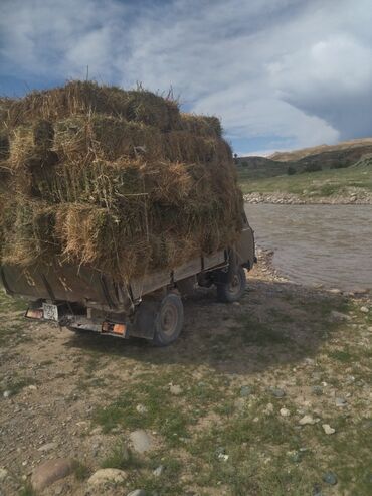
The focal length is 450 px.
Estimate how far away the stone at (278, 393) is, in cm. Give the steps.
Endpoints: (271, 393), (285, 393)
Actual span ≈ 18.0 cm
Span in the image = 285 - 271 = 14 px
Distance from the camera = focal length * actual span / span in the image = 450 * 18.0 / 14 = 578.6 cm
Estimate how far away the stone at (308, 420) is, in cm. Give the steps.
Endpoints: (298, 421), (319, 419)
Actual span ≈ 24.5 cm
Span in the image = sqrt((319 - 298)^2 + (421 - 419)^2) = 21 px
Distance from the camera = focal length * actual span / span in the image = 450 * 24.5 / 21 = 525.0 cm
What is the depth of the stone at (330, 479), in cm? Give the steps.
Endpoints: (322, 478), (336, 478)
Actual span ≈ 13.3 cm
Span in the image = 336 - 322 = 14 px
Distance from the camera = focal length * actual span / span in the image = 450 * 13.3 / 14 = 427.5 cm
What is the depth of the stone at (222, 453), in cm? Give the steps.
Endpoints: (222, 447), (222, 461)
Actual span ≈ 15.0 cm
Span in the image = 461 - 447 = 14 px
Distance from the camera = focal length * actual span / span in the image = 450 * 15.0 / 14 = 482.1 cm
